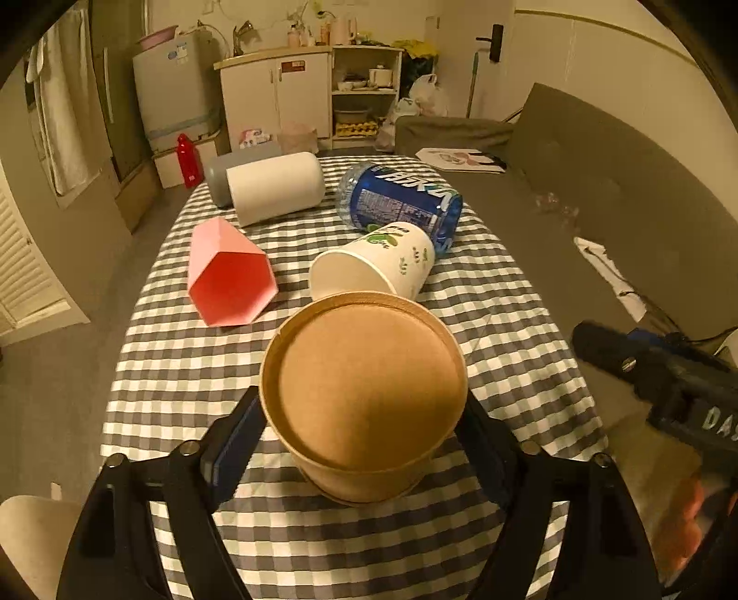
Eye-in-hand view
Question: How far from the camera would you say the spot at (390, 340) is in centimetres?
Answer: 10.9 centimeters

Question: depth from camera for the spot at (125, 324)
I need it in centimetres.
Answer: 80.3 centimeters

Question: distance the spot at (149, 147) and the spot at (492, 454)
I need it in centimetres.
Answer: 221.4 centimeters

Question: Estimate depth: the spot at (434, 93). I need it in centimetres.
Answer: 148.4 centimeters

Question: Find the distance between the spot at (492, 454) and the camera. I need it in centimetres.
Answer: 7.2 centimeters

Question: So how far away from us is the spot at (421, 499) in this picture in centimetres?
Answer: 13.2 centimeters

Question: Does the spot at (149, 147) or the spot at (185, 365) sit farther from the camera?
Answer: the spot at (149, 147)

